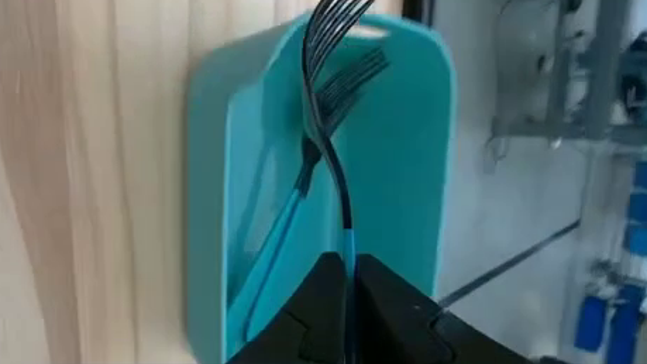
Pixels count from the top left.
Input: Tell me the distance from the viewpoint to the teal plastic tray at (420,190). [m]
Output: 0.284 m from the camera.
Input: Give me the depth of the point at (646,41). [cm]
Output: That's 218.2 cm.
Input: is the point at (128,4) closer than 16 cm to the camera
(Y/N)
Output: N.
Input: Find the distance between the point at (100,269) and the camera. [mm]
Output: About 207 mm.
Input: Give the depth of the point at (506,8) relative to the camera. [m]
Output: It's roughly 2.331 m from the lens.
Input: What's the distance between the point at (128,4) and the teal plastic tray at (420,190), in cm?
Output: Roughly 18.8 cm.
